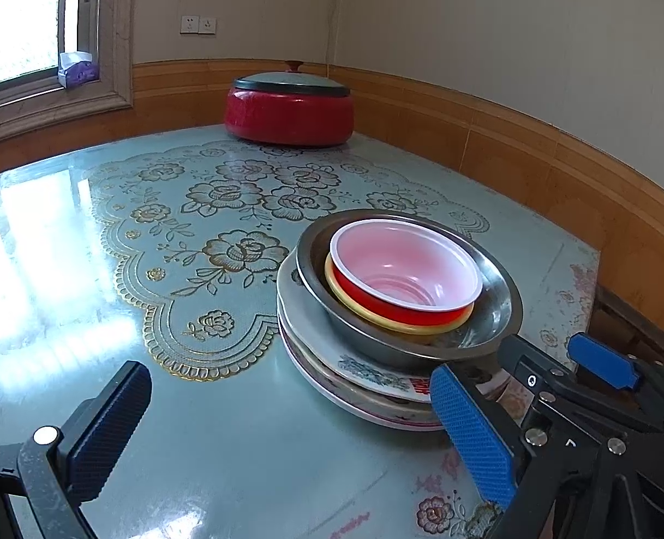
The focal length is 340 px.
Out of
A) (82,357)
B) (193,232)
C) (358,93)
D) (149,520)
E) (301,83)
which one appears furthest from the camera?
(358,93)

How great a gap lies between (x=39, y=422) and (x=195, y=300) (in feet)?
0.591

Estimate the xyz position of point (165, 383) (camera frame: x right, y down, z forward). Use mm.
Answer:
(-119, 85, 213)

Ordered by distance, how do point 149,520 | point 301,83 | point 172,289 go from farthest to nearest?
point 301,83, point 172,289, point 149,520

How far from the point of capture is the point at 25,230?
32.1cm

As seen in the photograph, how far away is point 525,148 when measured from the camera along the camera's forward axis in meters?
1.156

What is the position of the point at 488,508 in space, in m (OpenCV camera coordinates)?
(0.113, 0.161, 0.167)

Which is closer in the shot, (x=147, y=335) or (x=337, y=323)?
(x=337, y=323)

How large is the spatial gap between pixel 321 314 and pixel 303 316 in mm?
13

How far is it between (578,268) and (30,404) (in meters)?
0.728

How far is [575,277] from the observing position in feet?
1.446

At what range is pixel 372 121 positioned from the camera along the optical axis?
1677mm

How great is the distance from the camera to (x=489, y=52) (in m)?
1.081

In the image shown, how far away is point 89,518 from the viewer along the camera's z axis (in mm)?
116

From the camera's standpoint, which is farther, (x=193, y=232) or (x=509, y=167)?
(x=509, y=167)

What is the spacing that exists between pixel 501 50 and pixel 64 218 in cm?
153.8

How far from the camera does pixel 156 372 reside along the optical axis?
218 millimetres

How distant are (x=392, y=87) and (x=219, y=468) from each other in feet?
5.684

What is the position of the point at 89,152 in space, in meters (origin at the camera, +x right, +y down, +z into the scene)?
(-0.550, -0.272, 0.591)

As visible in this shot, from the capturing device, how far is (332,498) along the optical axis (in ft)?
0.557

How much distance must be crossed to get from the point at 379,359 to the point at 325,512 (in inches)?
4.01

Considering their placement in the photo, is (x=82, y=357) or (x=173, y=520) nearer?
(x=173, y=520)

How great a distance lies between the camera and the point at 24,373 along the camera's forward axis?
0.175 metres
